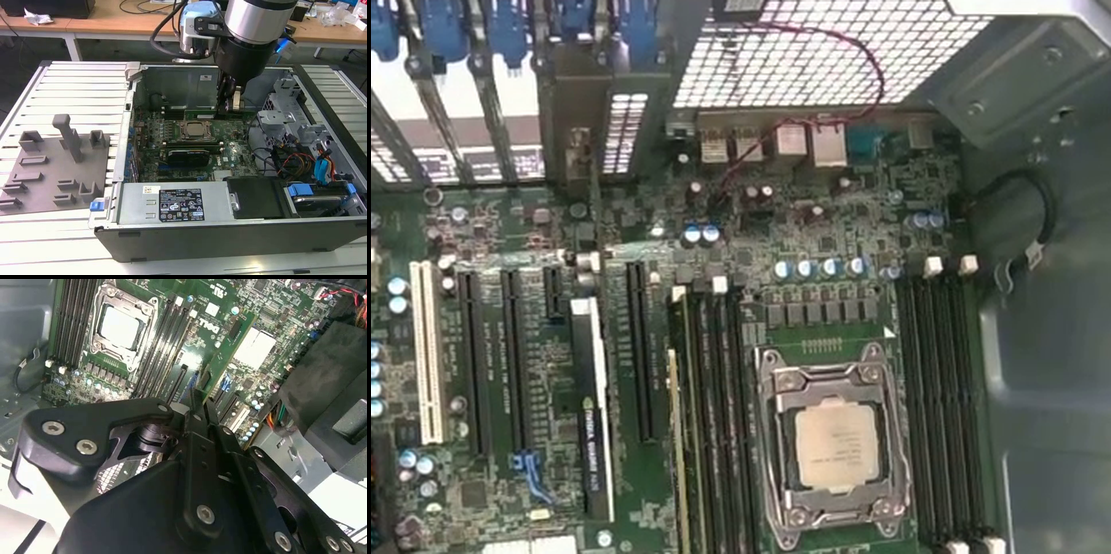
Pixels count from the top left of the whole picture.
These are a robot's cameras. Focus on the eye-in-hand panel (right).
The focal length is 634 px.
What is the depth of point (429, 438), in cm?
29.0
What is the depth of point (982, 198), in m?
0.329
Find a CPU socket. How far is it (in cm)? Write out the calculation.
Position in the image: (833, 446)
Endpoints: (762, 448), (900, 436)
Apparent span = √((900 − 762)² + (448 − 436)²) = 139 px
Real span ≈ 7.5 cm
Distance = focal length × real span / apparent span = 634 × 7.5 / 139 = 34.2 cm
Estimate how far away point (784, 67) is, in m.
0.255
